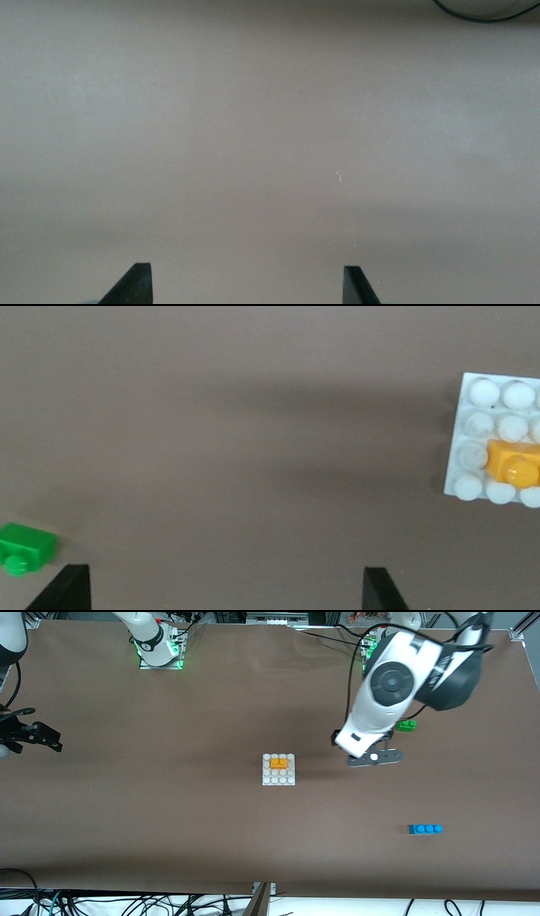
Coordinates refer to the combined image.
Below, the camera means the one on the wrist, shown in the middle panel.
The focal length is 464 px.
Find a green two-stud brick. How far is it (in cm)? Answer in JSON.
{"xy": [18, 549], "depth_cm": 51.3}
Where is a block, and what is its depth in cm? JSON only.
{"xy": [528, 468], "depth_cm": 40.7}
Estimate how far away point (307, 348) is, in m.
0.463
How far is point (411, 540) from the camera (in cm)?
49.2
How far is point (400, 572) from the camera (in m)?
0.501
